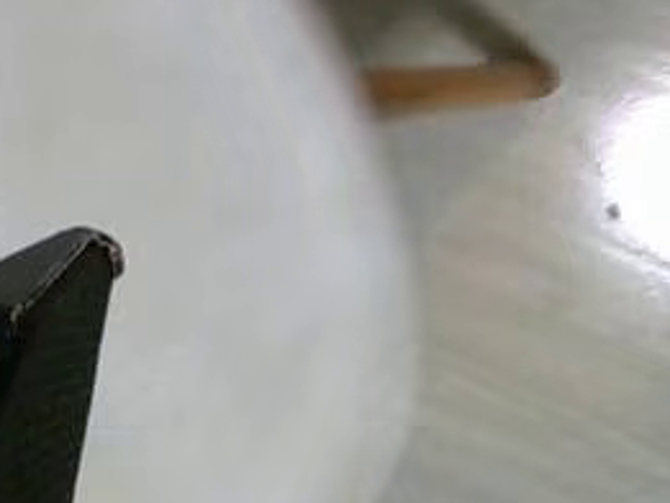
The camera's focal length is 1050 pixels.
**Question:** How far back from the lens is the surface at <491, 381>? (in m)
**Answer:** approx. 0.687 m

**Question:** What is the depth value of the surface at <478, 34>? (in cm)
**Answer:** approx. 61.2 cm

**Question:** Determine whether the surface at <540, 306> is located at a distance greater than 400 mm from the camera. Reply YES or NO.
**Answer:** YES

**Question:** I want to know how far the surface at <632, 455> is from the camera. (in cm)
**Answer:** approx. 67.0 cm

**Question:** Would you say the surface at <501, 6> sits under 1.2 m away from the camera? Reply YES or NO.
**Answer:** YES

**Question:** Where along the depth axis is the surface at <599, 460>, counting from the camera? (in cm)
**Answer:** approx. 68.0 cm

